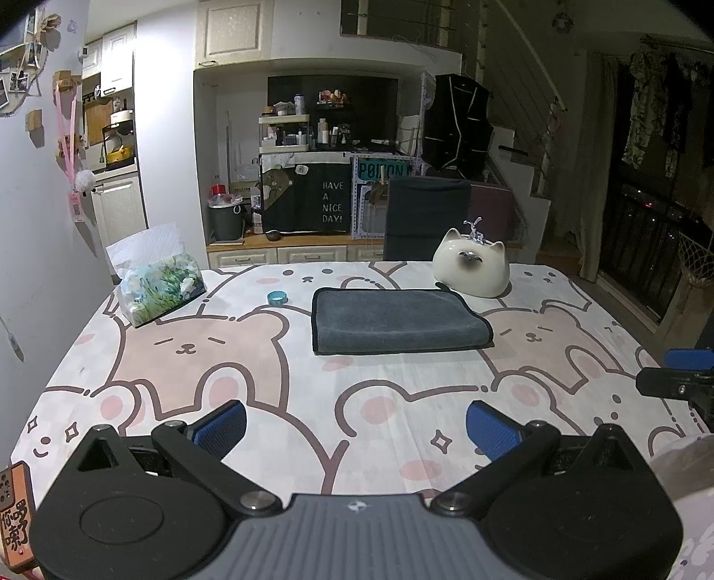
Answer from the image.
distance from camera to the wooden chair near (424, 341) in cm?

Not visible

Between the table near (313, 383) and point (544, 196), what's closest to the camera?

The table near (313, 383)

